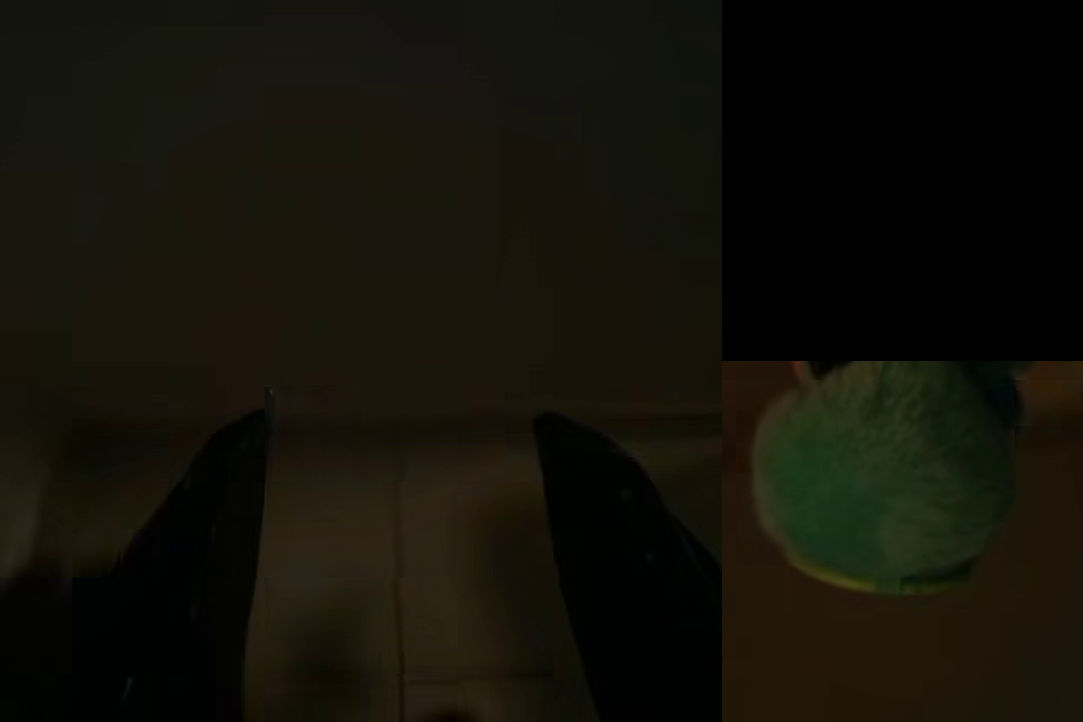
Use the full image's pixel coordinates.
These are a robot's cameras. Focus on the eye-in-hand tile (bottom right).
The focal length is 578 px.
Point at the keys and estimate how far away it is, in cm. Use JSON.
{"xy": [882, 466], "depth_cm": 8.7}
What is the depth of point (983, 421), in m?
0.08
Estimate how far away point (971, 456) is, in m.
0.08
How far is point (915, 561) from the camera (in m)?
0.09
